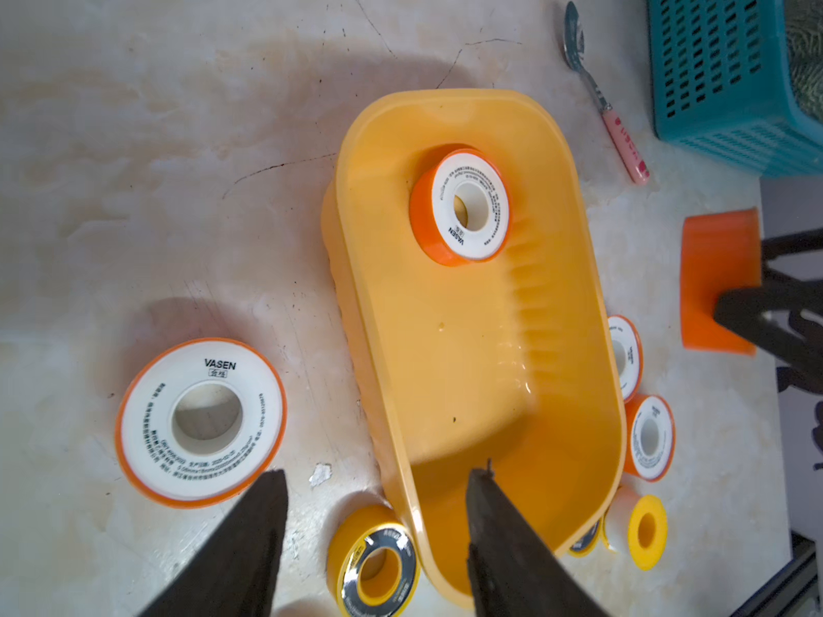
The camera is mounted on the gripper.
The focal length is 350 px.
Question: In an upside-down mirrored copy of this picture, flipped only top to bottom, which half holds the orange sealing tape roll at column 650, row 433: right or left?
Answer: Right

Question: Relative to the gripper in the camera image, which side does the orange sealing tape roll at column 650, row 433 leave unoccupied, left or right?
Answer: Left

